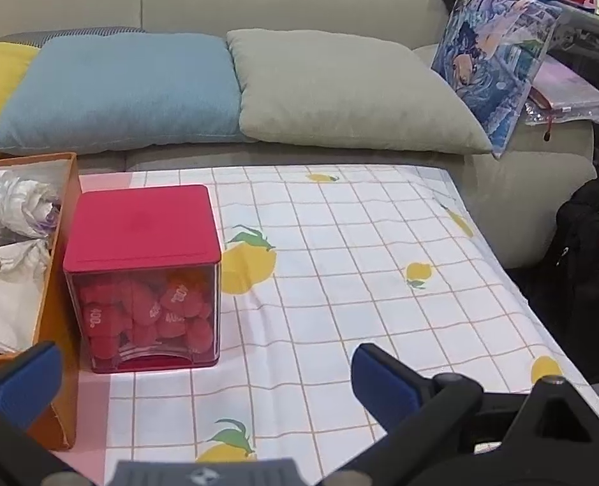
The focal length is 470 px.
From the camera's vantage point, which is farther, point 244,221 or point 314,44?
point 314,44

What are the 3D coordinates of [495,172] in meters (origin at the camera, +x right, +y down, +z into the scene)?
(0.400, -0.136, 0.905)

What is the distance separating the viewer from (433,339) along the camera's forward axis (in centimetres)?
46.6

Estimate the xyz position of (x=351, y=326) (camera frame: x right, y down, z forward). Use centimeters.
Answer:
(5.3, 8.2, 47.1)

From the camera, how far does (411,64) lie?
921mm

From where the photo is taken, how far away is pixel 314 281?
52.2 centimetres

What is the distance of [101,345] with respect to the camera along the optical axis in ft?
1.22

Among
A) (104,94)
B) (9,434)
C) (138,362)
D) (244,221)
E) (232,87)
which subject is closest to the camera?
(9,434)

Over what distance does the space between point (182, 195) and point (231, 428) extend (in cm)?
20.5

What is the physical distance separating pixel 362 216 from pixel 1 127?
0.58 metres

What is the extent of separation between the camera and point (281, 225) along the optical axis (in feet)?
1.98

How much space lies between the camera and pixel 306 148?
2.642 ft

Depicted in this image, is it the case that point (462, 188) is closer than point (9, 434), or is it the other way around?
point (9, 434)

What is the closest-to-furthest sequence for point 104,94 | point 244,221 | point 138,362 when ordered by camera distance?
1. point 138,362
2. point 244,221
3. point 104,94

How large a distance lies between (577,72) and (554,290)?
3.184 feet

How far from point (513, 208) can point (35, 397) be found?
38.61 inches

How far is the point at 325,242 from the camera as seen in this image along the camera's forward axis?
0.58m

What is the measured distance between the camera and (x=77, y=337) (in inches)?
15.11

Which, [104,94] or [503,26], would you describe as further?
[503,26]

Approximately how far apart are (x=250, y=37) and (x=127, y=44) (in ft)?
0.82

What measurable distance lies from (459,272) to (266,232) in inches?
9.52

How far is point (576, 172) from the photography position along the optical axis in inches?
37.62

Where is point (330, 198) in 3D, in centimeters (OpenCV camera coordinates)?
(4.3, -6.2, 66.7)
